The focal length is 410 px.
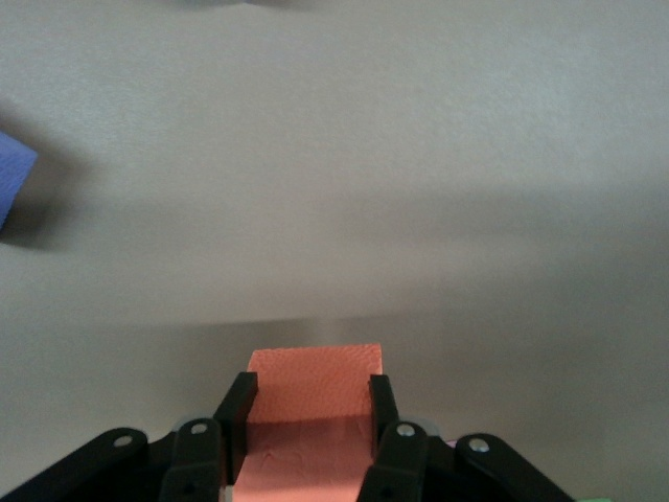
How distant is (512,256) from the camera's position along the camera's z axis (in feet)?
0.843

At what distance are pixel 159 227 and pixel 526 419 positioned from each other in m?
0.277

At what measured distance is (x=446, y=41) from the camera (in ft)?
0.735

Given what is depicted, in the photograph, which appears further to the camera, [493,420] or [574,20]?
[493,420]

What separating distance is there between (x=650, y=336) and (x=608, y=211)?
9.8 cm

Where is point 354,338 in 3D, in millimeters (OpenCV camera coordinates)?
(11, 53, 261)

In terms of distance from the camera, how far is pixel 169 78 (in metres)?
0.217

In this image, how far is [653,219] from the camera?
0.850ft

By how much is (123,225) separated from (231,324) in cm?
8.6

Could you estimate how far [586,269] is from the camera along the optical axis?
263 millimetres

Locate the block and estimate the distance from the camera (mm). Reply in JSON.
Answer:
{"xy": [314, 382], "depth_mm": 156}

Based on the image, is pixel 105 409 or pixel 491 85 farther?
pixel 105 409

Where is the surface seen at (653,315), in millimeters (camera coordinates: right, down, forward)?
(217, 41, 276)

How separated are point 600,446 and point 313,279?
0.249 meters

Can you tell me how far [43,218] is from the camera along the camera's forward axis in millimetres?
228

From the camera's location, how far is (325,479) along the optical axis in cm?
14.0

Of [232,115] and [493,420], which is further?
[493,420]

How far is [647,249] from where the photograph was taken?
0.264 meters
